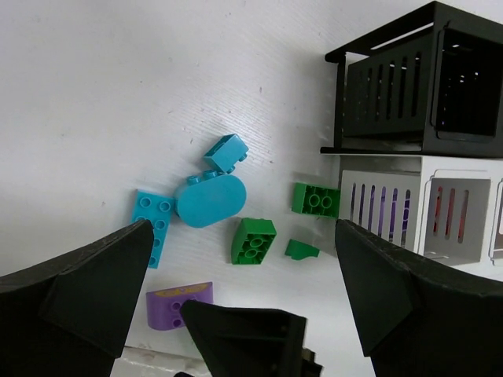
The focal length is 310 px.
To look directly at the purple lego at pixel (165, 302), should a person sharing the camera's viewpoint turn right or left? left
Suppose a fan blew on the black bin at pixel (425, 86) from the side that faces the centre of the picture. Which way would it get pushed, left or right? right
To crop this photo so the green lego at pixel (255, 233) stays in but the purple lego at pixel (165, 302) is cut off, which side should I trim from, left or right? left
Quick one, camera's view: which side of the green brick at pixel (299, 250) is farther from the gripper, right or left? right
